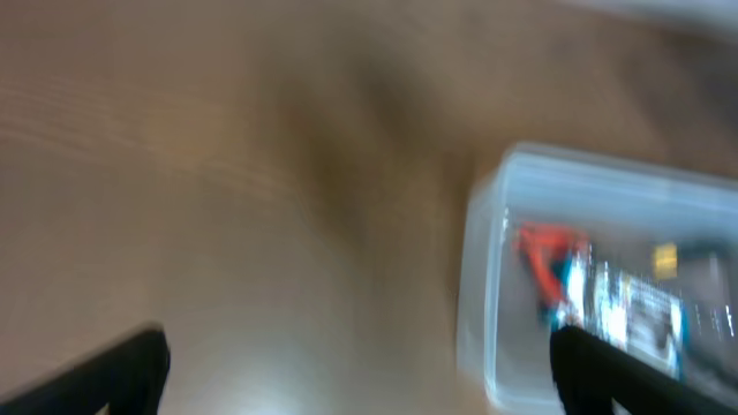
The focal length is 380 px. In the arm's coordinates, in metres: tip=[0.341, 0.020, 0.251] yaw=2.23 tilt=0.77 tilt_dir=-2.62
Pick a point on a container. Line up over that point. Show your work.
Container: at (641, 205)
Where the gripper would land: (333, 330)
Error right in the image ~ 0.254 m
Error up in the image ~ 0.102 m
Image right, in the arm's axes = (cos(yaw), sin(yaw)) = (cos(2.23), sin(2.23)) = (-0.612, 0.790)
Image up, in the arm's axes = (-sin(yaw), cos(yaw)) = (-0.790, -0.612)
Move = error right * image right + error up * image up = 0.254 * (-0.612, 0.790) + 0.102 * (-0.790, -0.612) = (-0.236, 0.138) m
New position = tip + move = (0.341, 0.020) + (-0.236, 0.138) = (0.105, 0.158) m
Distance to move = sqrt((-0.236)**2 + 0.138**2) = 0.273 m
Already lined up (within 0.02 m)? 0.273 >= 0.02, so no
